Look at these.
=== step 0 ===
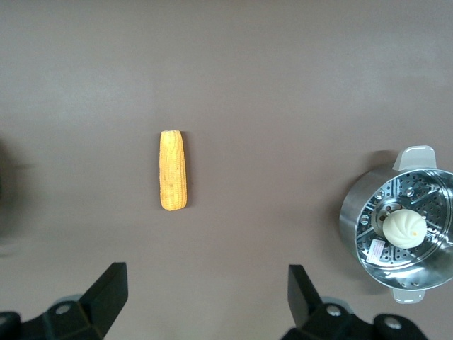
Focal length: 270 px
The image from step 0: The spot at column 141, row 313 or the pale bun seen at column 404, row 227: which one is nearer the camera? pale bun seen at column 404, row 227
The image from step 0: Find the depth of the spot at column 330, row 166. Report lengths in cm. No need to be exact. 56
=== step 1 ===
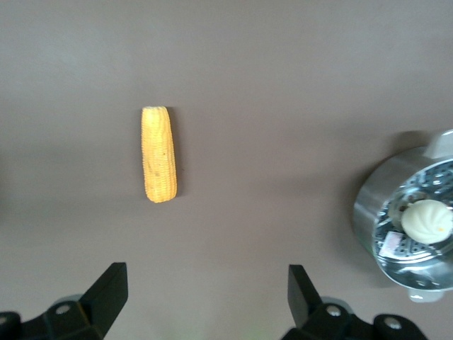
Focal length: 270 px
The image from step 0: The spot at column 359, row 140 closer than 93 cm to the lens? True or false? True.
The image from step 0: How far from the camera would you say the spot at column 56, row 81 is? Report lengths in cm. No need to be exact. 52
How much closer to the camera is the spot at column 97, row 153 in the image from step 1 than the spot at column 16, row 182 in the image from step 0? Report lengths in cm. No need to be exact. 10
